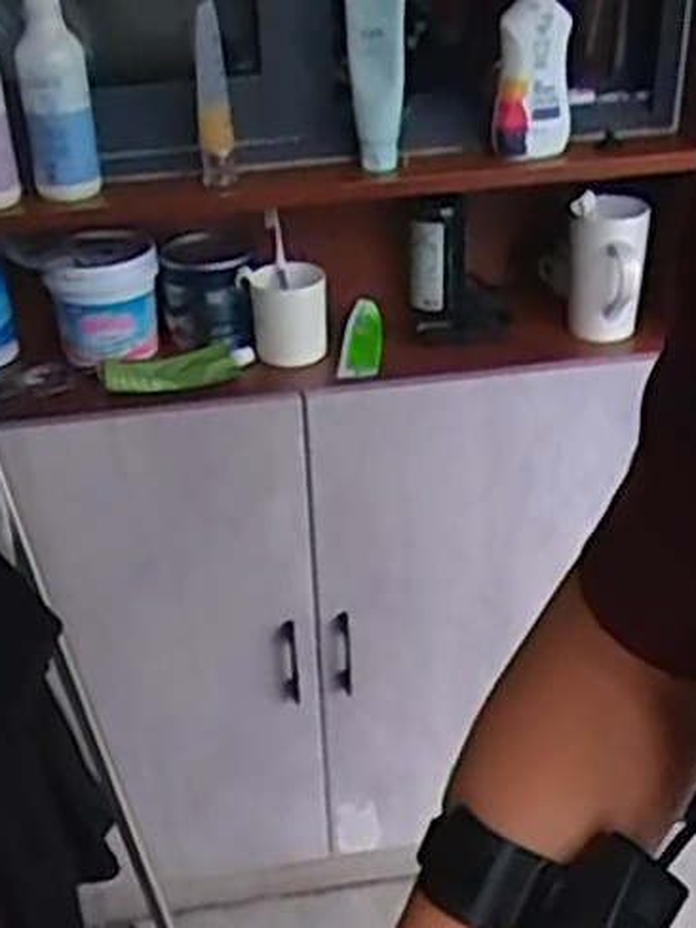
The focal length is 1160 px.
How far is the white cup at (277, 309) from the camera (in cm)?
129.6
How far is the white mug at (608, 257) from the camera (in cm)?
130.9
